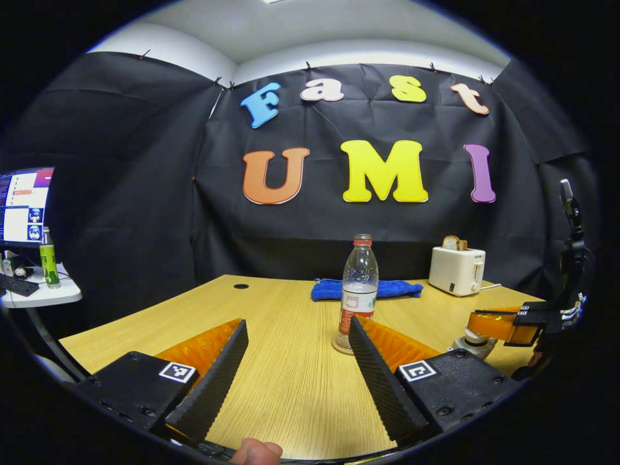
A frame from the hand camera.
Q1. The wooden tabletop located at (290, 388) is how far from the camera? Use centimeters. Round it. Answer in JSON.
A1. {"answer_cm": 19}

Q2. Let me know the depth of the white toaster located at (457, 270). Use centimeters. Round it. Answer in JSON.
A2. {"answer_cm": 48}

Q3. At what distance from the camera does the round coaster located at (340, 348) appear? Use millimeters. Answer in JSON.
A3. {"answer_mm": 281}

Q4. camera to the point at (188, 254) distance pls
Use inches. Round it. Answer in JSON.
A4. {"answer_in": 31}

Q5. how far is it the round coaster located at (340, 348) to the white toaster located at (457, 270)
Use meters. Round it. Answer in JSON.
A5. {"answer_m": 0.44}

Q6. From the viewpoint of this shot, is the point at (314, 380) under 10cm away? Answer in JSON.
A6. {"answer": false}

